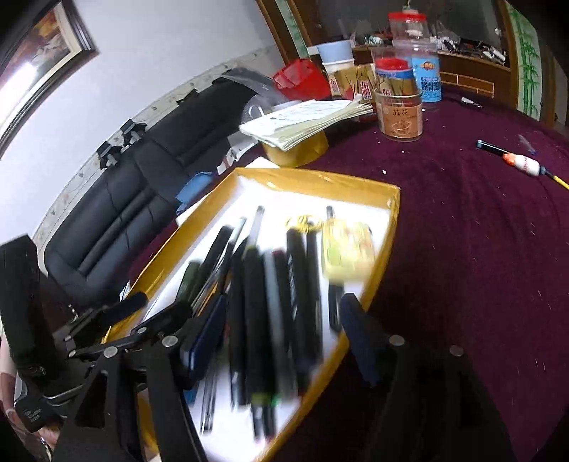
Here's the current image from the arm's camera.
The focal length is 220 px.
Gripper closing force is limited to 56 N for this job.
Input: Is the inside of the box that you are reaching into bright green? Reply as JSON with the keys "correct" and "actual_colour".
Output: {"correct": false, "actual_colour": "white"}
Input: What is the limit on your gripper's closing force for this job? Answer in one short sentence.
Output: The gripper's closing force is limited to 56 N.
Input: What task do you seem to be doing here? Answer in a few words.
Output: Sorting or picking up stationery.
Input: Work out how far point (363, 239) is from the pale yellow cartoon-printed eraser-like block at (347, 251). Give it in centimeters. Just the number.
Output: 2.1
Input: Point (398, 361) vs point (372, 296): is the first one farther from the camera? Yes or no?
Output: No
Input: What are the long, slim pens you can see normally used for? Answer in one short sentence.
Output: They are normally used for writing or drawing.
